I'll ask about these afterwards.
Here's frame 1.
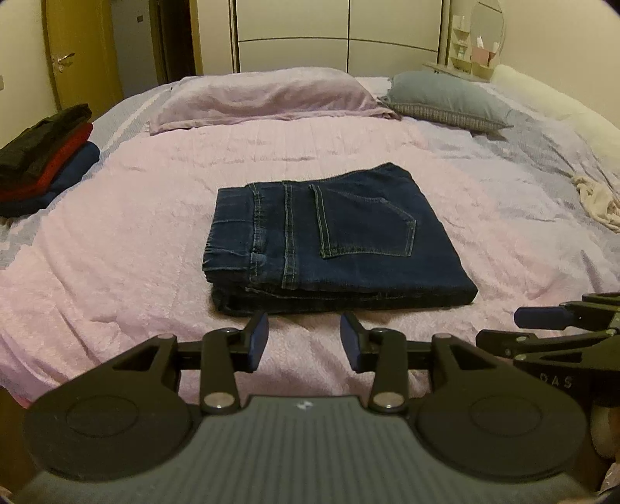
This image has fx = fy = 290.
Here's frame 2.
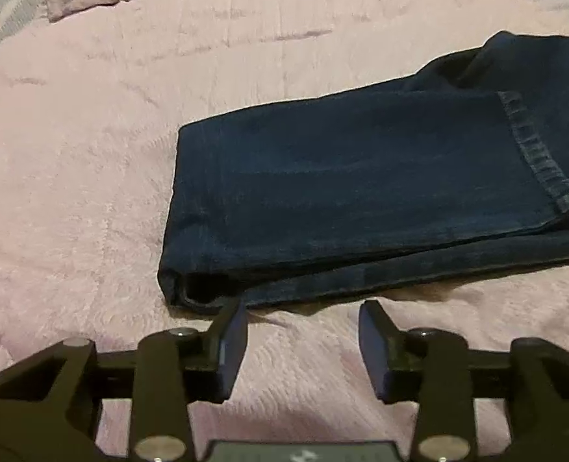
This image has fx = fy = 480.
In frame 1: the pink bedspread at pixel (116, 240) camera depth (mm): 346
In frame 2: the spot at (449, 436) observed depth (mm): 64
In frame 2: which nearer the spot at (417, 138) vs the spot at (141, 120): spot at (417, 138)
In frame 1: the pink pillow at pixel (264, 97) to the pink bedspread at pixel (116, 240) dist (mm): 589
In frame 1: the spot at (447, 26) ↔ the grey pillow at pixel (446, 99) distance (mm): 1849
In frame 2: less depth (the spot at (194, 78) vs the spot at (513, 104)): spot at (513, 104)
